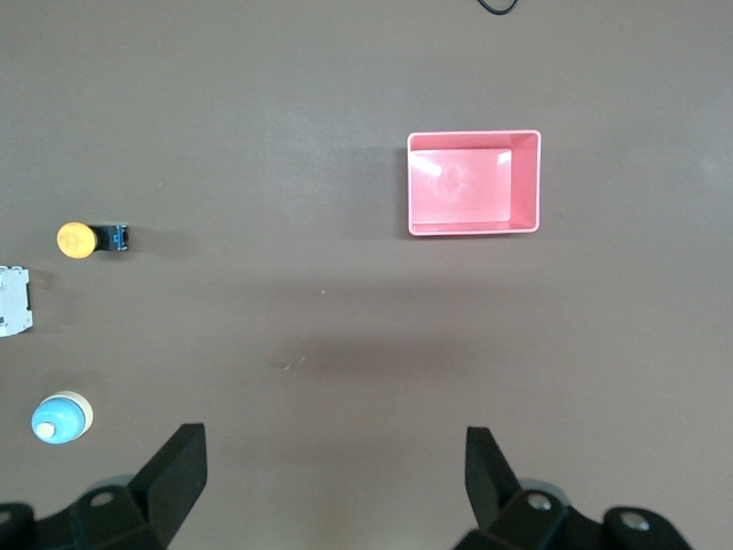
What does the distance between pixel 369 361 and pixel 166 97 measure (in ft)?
1.334

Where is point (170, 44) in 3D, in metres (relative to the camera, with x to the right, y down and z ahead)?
(-0.234, -0.273, 0.515)

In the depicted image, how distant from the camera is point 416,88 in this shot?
531 millimetres

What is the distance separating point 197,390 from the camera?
0.576 metres

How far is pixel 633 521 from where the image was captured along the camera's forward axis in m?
0.095

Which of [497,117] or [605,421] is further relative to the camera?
[605,421]

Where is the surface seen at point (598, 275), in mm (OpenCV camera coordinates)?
(297, -2, 571)

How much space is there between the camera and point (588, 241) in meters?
0.565

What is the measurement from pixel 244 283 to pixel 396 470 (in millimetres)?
323

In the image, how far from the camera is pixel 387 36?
521mm

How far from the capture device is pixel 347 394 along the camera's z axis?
1.913ft

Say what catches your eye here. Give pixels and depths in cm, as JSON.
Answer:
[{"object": "pink-red box", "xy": [474, 183], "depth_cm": 54.7}, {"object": "yellow button", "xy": [78, 238], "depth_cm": 46.8}]

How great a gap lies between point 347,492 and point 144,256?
0.410 m

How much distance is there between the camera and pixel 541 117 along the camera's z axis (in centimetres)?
54.0

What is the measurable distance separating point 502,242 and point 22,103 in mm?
601

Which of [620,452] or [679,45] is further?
[620,452]

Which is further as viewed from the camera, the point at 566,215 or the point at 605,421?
the point at 605,421

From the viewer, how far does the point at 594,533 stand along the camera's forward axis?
100 mm
